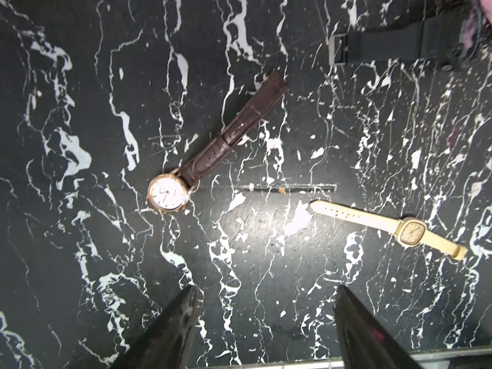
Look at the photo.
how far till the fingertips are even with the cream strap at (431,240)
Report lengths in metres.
Counting only the direction the gripper points, the cream strap at (431,240) is ahead of the jaw tips by 0.138 metres.

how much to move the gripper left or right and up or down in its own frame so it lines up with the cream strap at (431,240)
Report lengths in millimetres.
Aligning the claw with the cream strap at (431,240) in the tool frame takes 205 millimetres to the right and 91 millimetres down.

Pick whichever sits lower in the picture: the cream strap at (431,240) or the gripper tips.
In the picture, the gripper tips appear lower than the cream strap at (431,240).

